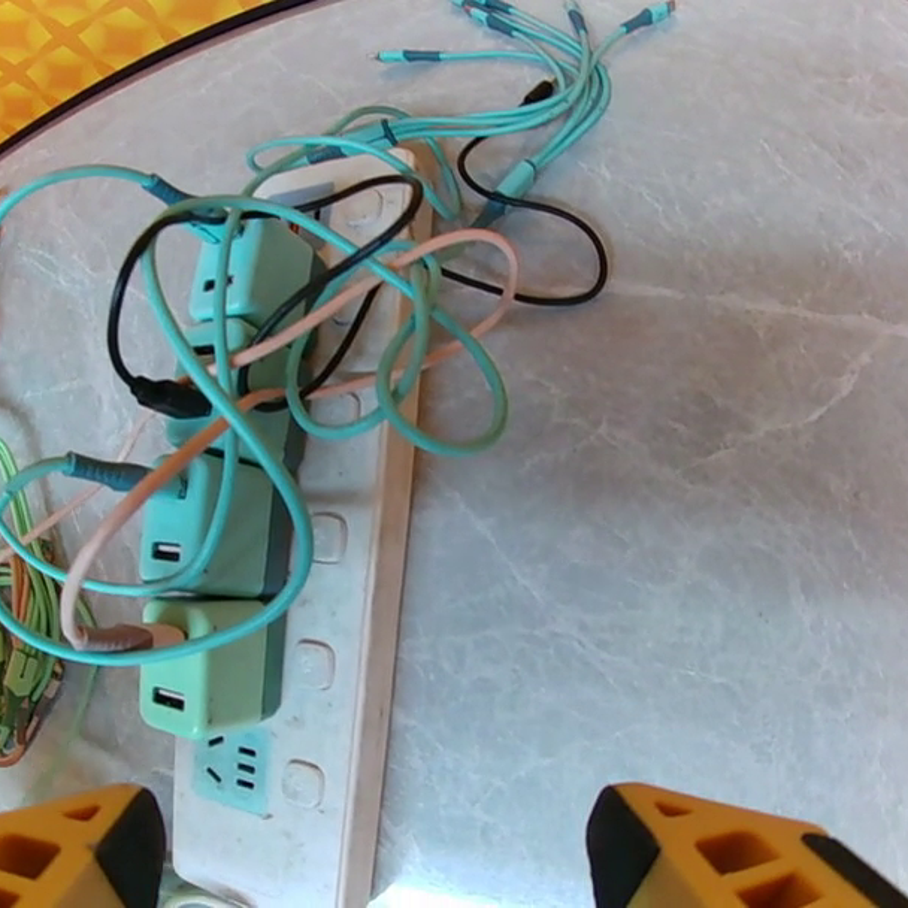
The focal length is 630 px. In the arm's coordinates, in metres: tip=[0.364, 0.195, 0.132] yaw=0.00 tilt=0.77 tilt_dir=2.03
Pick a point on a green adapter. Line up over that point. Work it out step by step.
Green adapter: at (202, 695)
Spot straight below the gripper: (523, 698)
Error right in the picture ≈ -0.076 m
Error up in the picture ≈ 0.007 m
Picture right, in the arm's axes = (cos(yaw), sin(yaw)) = (cos(0.00), sin(0.00)) = (1.000, 0.000)
Picture up, in the arm's axes = (-sin(yaw), cos(yaw)) = (0.000, 1.000)
Move = error right × picture right + error up × picture up = -0.076 × (1.000, 0.000) + 0.007 × (0.000, 1.000) = (-0.076, 0.007) m
Goal = tip + move = (0.364, 0.195) + (-0.076, 0.007) = (0.288, 0.202) m
Distance to move = √((-0.076)² + 0.007²) = 0.076 m
Lined up before moving (within 0.02 m)? 0.076 ≥ 0.02, so no
